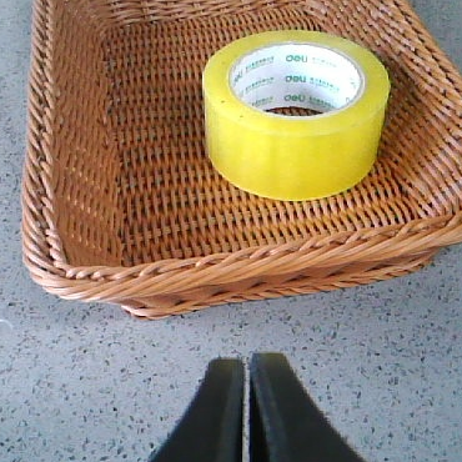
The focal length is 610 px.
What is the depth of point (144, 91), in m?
0.432
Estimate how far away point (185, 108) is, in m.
0.426
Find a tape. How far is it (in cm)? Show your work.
Position in the image: (289, 157)
Endpoints: (205, 114), (383, 114)
Span in pixels = 383 − 205 = 178 px
True span ≈ 10.2 cm
Depth = focal length × true span ÷ span in pixels = 610 × 10.2 ÷ 178 = 35.0 cm
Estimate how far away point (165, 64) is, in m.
0.455
